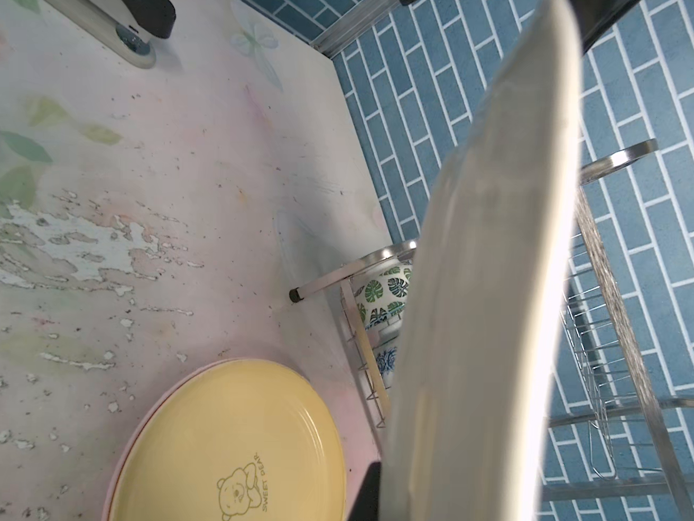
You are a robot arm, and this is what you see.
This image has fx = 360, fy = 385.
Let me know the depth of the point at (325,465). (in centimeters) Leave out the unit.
36.4

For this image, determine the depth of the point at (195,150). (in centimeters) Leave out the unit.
41.2

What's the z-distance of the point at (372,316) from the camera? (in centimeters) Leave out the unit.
39.3

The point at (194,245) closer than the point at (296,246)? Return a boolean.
true

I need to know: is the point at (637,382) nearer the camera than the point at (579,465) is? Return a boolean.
true

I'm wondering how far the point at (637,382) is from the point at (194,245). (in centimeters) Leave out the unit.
41.2

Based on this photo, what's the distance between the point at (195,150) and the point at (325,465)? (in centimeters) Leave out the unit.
33.3

